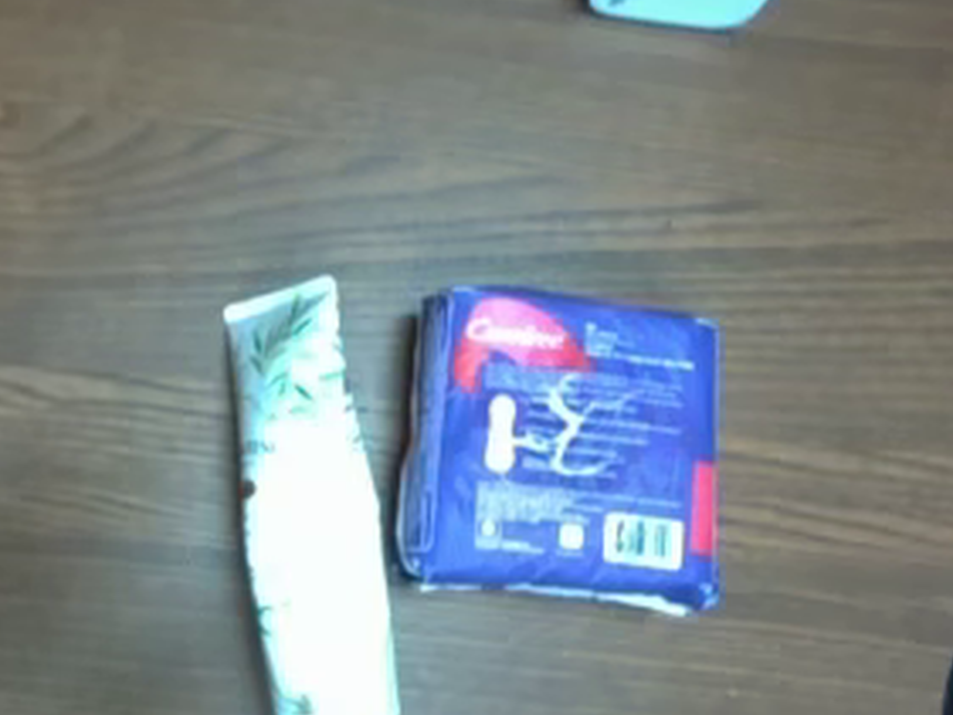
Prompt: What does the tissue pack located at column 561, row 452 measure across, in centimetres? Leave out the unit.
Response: 12.6

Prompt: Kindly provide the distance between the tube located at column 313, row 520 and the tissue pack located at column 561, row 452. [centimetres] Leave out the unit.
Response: 10.5

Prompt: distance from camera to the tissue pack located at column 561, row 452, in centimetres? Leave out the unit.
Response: 45.2

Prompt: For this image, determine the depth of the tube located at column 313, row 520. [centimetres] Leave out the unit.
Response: 44.0

